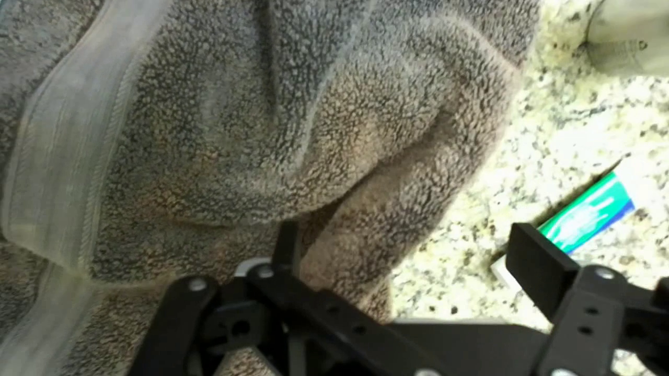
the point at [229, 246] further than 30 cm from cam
Nope.
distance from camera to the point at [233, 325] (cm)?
11.3 cm.
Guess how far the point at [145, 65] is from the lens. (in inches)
7.1 in.
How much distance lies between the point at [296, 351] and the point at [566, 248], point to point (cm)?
23.8 cm.
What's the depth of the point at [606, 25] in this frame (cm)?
22.3 cm.
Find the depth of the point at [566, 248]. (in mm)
264 mm.
